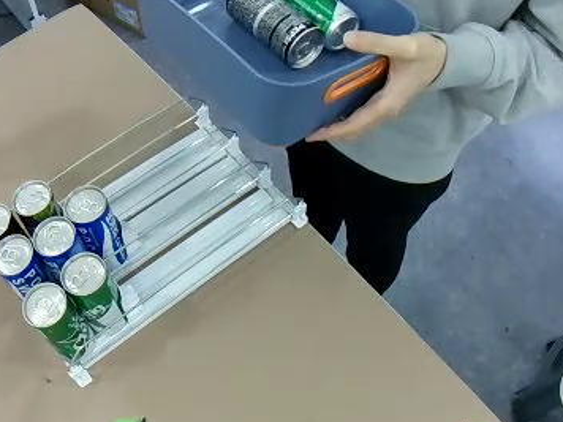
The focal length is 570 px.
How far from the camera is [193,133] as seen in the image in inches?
34.08

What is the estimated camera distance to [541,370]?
1.562m

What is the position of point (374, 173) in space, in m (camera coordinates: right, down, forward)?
(0.145, -0.061, 0.892)

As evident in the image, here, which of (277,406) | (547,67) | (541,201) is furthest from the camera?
(541,201)

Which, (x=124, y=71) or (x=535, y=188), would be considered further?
(x=535, y=188)

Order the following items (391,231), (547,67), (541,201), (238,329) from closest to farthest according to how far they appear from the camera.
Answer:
(547,67) < (238,329) < (391,231) < (541,201)

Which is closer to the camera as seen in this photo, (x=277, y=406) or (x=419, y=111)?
(x=277, y=406)

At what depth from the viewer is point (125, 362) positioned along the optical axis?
0.683m

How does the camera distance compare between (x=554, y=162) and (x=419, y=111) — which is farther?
(x=554, y=162)

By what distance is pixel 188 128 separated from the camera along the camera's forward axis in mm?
879

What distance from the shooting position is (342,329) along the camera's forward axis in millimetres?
720

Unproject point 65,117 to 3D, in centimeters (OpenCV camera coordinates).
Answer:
(-35.4, -16.0, 88.7)

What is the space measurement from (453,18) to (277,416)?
0.513m

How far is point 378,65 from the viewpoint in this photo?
0.546 m

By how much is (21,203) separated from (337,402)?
46.4 centimetres

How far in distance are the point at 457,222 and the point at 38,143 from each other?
1.417m

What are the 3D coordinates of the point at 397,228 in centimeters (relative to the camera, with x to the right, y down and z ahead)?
(22.1, 3.1, 107.0)

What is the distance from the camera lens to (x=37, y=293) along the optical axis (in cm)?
57.7

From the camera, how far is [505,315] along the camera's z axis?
170.8 centimetres

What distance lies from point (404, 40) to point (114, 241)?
0.417 m

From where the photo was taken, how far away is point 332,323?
723 millimetres

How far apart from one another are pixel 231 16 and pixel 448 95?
0.291 meters

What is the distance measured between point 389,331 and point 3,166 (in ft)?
2.094
